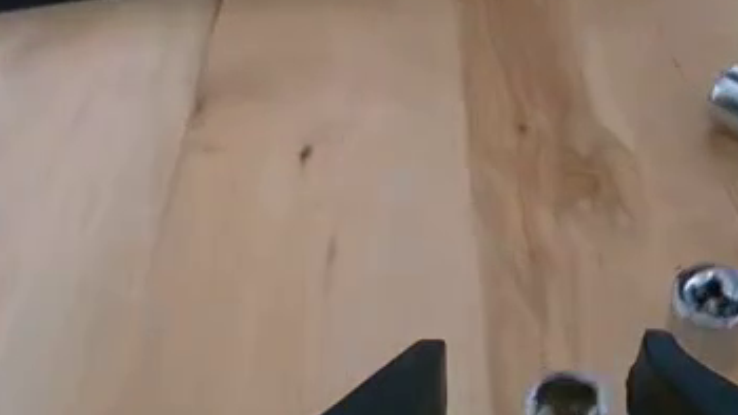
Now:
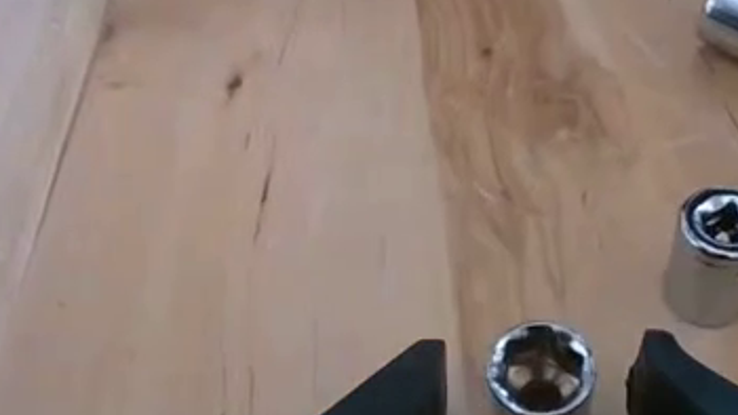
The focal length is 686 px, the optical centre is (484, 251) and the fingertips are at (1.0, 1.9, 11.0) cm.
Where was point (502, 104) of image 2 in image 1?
[534, 176]
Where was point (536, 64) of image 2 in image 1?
[564, 140]
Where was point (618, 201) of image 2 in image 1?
[629, 265]
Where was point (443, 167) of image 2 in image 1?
[480, 230]
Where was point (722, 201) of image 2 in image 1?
[708, 276]
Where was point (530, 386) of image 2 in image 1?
out of view
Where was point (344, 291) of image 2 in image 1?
[396, 337]
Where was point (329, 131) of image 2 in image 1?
[385, 198]
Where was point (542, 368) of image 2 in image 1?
[567, 408]
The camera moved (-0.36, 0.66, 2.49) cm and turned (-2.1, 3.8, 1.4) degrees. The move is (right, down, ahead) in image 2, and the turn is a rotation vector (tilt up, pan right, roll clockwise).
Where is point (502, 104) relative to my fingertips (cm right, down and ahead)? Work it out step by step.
Same point in image 1: (534, 176)
Lens distortion: small
Corrected for the turn = (534, 176) rotated by (2.1, -3.8, -1.4) degrees = (486, 150)
Shift in y = 150 - 104 = 46 px
Pixels from centre = 150 - 251 = -101 px
Depth = (focal length * move down - pixels from centre * move ahead) / shift = (686 * 0.66 - (-101) * 2.49) / 46 = (452.76 - (-251.49)) / 46 = 704.25 / 46 = 15.3 cm
Right of the camera = (x - centre x) * depth / focal length = (502 - 484) * 15.3 / 686 = 0.4 cm
Down from the camera = (y - centre y) * depth / focal length = (104 - 251) * 15.3 / 686 = -3.3 cm
From the fingertips = (right, down, depth) - fingertips = (0.4, -3.3, 15.3) - (1.0, 1.9, 11.0) = (-0.6, -5.2, 4.3) cm
Is that point where the fingertips would close? no
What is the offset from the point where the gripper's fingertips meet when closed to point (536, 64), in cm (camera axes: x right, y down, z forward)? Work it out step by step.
Same point in image 1: (564, 140)
Lens distortion: small
Corrected for the turn = (564, 140) rotated by (2.1, -3.8, -1.4) degrees = (516, 113)
Shift in y = 113 - 64 = 49 px
Pixels from centre = 113 - 251 = -138 px
Depth = (focal length * move down - pixels from centre * move ahead) / shift = (686 * 0.66 - (-138) * 2.49) / 49 = (452.76 - (-343.62)) / 49 = 796.38 / 49 = 16.3 cm
Right of the camera = (x - centre x) * depth / focal length = (536 - 484) * 16.3 / 686 = 1.2 cm
Down from the camera = (y - centre y) * depth / focal length = (64 - 251) * 16.3 / 686 = -4.4 cm
From the fingertips = (right, down, depth) - fingertips = (1.2, -4.4, 16.3) - (1.0, 1.9, 11.0) = (0.2, -6.3, 5.3) cm
Is that point where the fingertips would close? no
